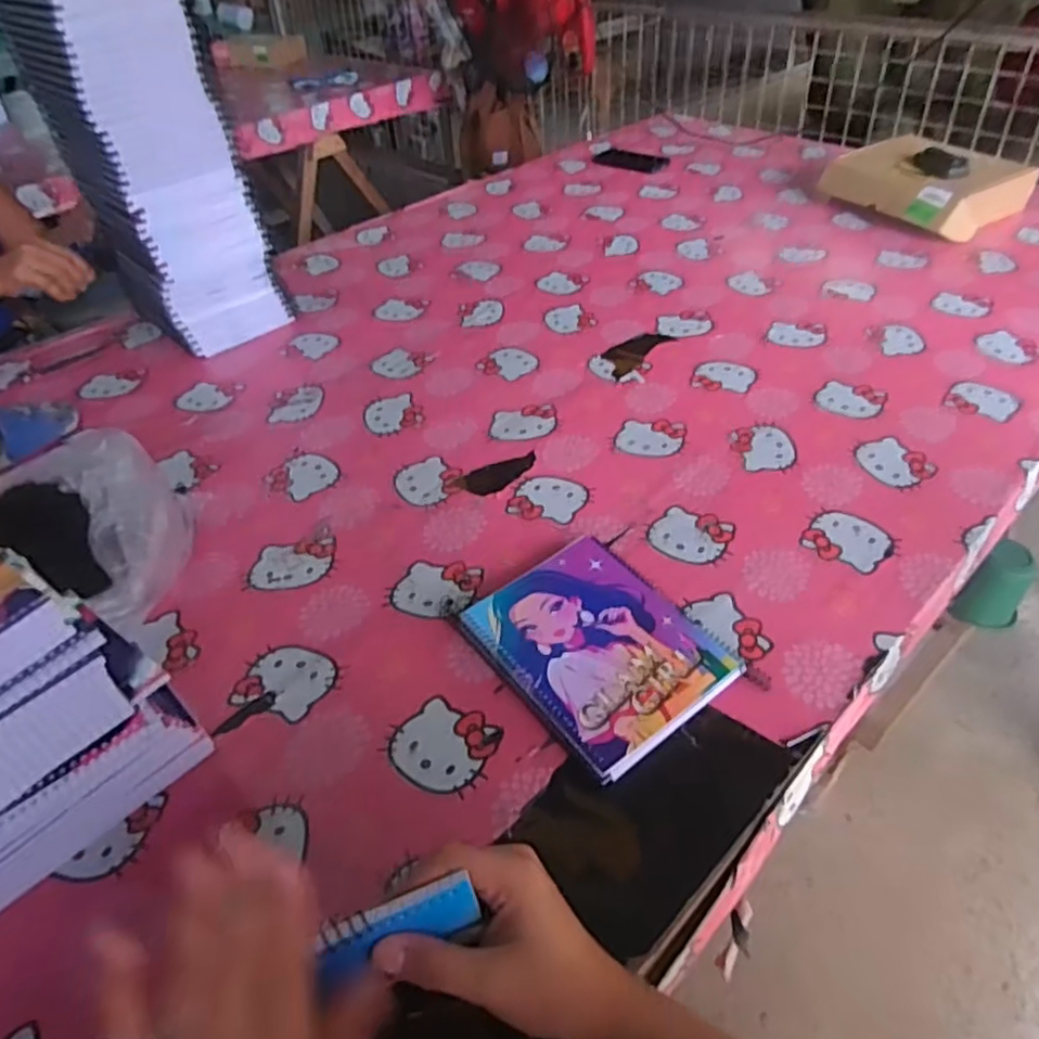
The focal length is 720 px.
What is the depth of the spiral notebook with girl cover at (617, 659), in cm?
61.6
